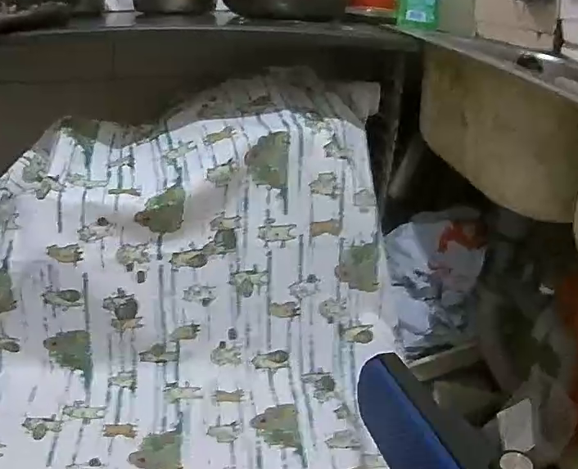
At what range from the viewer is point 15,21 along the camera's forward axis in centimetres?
51.1

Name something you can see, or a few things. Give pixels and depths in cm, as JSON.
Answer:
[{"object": "cloth-covered stand", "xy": [158, 355], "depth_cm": 66.7}]

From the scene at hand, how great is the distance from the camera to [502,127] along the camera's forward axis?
50.5 cm

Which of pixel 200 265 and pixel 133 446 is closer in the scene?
pixel 133 446

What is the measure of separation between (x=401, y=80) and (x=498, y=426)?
485 mm

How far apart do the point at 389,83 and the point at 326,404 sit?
0.457 metres

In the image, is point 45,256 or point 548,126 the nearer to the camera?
point 548,126

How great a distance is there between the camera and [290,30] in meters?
0.601

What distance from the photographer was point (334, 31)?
2.023 feet

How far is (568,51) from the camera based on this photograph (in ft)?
2.524

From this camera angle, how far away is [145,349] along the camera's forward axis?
0.656 meters

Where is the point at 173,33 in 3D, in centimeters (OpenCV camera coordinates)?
(-13.1, -24.3, 56.4)

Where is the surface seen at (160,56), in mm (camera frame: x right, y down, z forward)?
(-236, -342, 897)

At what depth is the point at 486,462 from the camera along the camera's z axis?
0.264ft

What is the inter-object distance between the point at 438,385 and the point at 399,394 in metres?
0.832

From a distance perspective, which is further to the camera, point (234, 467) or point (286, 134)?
point (286, 134)

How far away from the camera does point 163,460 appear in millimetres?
541

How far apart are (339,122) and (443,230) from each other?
0.257m
